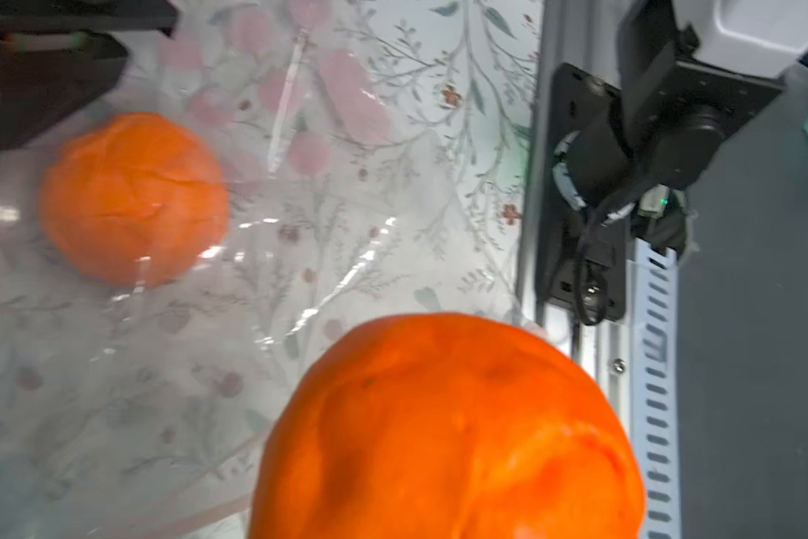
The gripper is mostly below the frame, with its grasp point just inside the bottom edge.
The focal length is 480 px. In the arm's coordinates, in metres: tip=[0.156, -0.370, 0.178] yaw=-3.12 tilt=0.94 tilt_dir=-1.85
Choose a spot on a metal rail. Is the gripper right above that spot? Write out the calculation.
Metal rail: pixel (657, 358)
Spot straight below the gripper: (451, 537)
Offset right in the picture ≈ 0.228 m
Offset up in the picture ≈ 0.088 m
Picture right, in the arm's axes = (cos(yaw), sin(yaw)) = (cos(-3.12), sin(-3.12)) = (-1.000, -0.022)
Picture up, in the arm's axes = (-sin(yaw), cos(yaw)) = (0.022, -1.000)
Move = offset right * picture right + offset up * picture up = 0.228 * (-1.000, -0.022) + 0.088 * (0.022, -1.000) = (-0.226, -0.093) m
New position = tip + move = (0.156, -0.370) + (-0.226, -0.093) = (-0.070, -0.463) m
Length of the move = sqrt((-0.226)^2 + (-0.093)^2) = 0.244 m
Lined up (within 0.02 m)? 0.244 >= 0.02, so no
